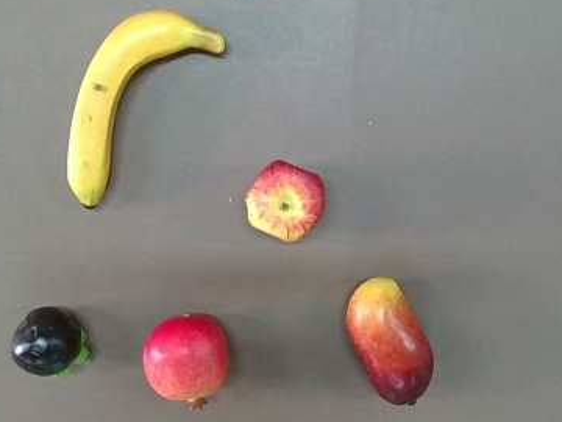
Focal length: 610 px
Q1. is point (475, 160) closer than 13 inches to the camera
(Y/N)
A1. N.

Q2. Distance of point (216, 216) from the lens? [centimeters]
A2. 55.9 centimeters.

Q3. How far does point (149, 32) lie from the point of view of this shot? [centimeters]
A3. 50.9 centimeters.

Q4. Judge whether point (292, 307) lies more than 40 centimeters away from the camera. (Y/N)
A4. Y.

